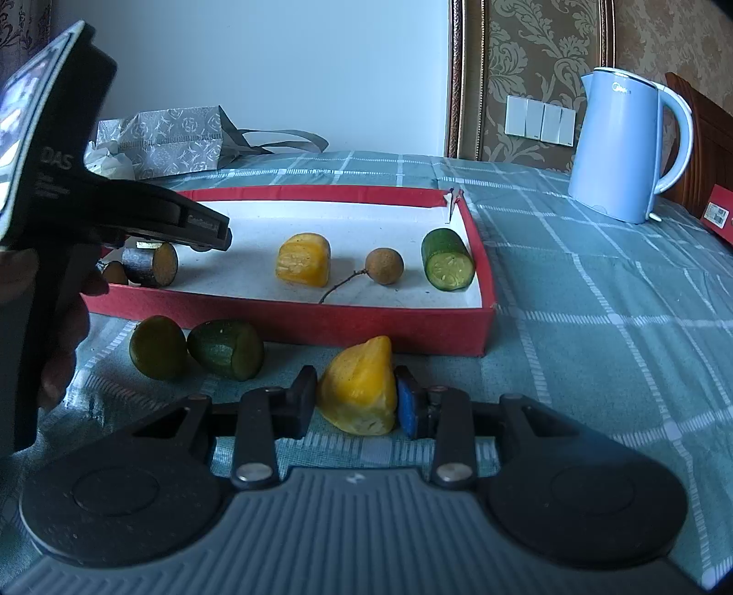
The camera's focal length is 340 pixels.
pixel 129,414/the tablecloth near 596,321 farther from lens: The tablecloth near 596,321.
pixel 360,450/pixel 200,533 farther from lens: Pixel 360,450.
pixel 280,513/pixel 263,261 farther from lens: Pixel 263,261.
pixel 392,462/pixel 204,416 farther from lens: Pixel 392,462.
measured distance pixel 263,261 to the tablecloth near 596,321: 27 cm.
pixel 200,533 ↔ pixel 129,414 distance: 15 cm.
